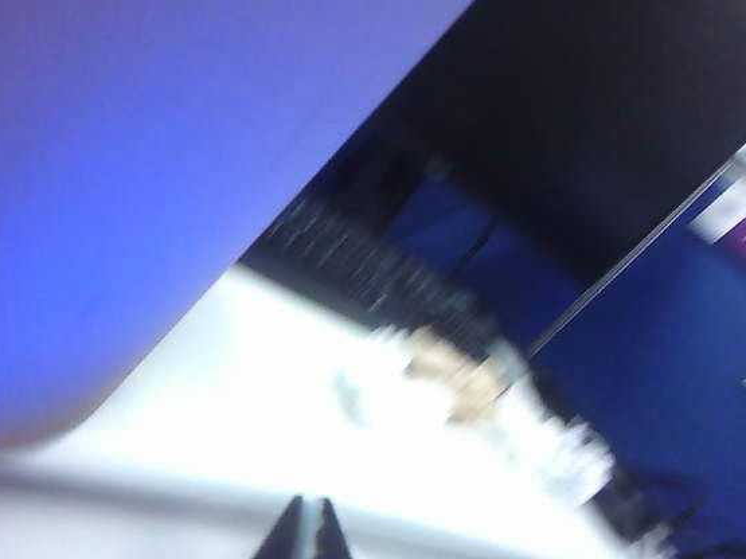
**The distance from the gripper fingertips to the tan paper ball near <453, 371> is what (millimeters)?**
445 mm

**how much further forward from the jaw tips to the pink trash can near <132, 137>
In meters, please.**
0.095 m

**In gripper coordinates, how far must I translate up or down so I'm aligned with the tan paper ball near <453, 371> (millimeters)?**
262 mm down

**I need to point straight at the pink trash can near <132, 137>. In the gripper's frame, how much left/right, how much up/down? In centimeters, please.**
5.6 cm left, 2.8 cm up

